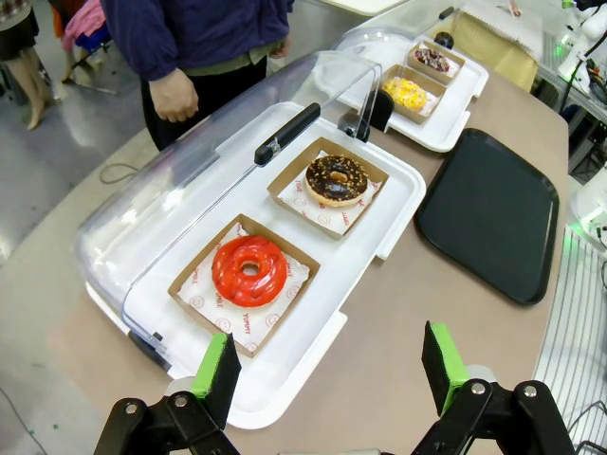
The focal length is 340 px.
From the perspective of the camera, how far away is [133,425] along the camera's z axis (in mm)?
77

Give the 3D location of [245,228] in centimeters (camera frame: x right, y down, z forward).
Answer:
(-7.7, -0.5, 45.3)

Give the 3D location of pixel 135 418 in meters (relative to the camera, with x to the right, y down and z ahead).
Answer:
(-0.048, 0.053, 0.080)

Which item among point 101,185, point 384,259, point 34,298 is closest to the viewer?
point 384,259

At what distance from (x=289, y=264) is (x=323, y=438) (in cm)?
22.0

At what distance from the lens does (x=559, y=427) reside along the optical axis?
0.06 metres

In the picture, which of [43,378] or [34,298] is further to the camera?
[34,298]

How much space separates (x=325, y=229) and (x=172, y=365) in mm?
265

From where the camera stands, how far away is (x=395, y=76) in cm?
70.6

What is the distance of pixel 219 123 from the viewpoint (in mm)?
323

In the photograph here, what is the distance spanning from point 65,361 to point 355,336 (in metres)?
0.38

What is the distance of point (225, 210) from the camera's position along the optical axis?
48.9cm

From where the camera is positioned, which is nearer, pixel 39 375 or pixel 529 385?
pixel 529 385

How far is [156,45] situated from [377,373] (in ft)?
2.13

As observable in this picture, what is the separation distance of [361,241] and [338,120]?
0.852 ft

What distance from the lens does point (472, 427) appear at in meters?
0.07

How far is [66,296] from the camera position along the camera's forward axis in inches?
50.52

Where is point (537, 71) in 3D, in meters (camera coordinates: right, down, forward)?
(1.097, -0.755, 1.218)

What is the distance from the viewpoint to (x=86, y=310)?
0.39 meters

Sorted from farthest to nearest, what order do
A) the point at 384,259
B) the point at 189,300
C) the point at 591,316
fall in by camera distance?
the point at 591,316 > the point at 384,259 > the point at 189,300

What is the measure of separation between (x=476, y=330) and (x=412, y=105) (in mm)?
442

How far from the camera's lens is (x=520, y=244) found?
20.49 inches

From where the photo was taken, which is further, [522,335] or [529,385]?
[522,335]
